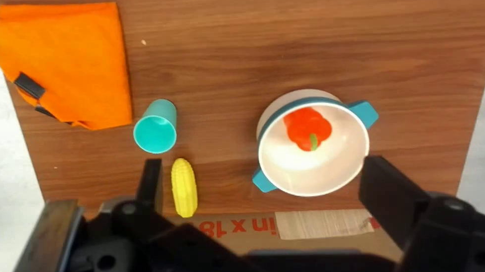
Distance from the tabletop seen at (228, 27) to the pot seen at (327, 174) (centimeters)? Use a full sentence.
The Euclidean distance from the pot seen at (327, 174) to the tabletop seen at (228, 27) measures 23.4cm.
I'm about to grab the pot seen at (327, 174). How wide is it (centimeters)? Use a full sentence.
The real width of the pot seen at (327, 174) is roughly 13.1cm.
